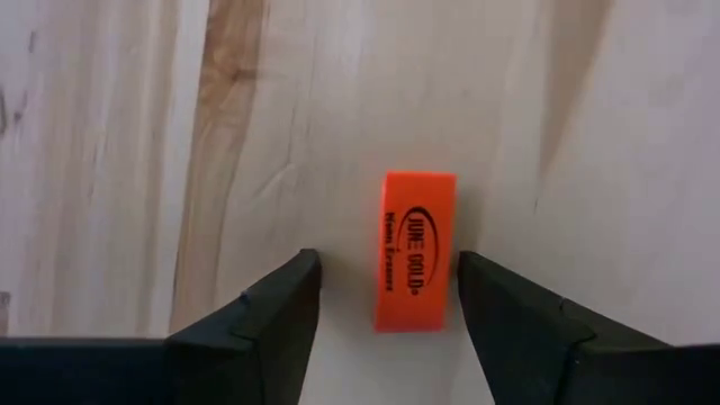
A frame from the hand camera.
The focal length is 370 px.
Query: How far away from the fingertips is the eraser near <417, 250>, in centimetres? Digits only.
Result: 1.0
